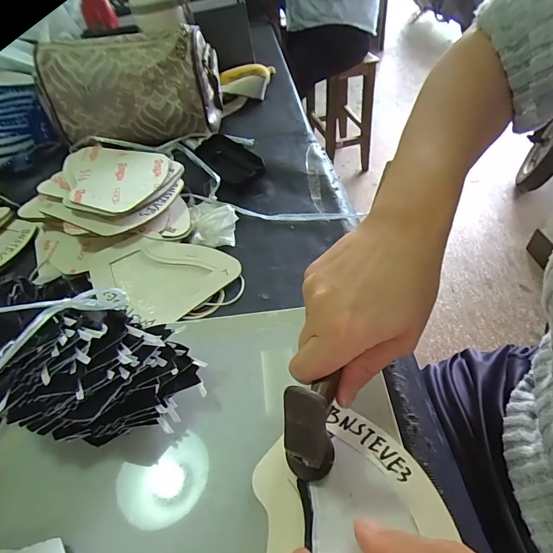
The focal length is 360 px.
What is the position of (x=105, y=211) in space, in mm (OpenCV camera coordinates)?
(-178, -67, 377)

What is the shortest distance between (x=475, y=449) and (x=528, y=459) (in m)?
0.070

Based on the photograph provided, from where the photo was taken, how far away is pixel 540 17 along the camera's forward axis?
0.730 feet

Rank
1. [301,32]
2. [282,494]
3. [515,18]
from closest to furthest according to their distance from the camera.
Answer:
1. [282,494]
2. [515,18]
3. [301,32]

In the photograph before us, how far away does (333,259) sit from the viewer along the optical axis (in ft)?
0.753

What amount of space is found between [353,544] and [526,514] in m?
0.171

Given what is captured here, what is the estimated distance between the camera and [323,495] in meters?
0.214

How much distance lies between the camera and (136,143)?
53.5 cm

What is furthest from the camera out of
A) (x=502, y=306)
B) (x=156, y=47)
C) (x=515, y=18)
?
(x=502, y=306)

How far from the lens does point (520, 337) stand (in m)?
1.085

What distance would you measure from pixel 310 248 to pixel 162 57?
1.083 ft

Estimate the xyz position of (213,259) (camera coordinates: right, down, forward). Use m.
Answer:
(-0.066, -0.017, 0.376)

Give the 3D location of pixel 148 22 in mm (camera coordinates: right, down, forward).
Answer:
(-210, -416, 593)

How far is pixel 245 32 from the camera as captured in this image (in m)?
0.764

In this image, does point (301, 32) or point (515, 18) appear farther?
point (301, 32)

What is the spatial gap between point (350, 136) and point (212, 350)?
1.961 metres

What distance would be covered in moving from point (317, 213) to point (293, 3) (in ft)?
5.273

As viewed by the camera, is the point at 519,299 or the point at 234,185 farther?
the point at 519,299

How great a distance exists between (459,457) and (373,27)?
5.353ft

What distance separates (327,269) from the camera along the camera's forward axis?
226 mm

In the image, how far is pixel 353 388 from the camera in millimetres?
215

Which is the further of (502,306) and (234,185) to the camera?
(502,306)

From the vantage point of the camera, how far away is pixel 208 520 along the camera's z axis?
21.9 cm
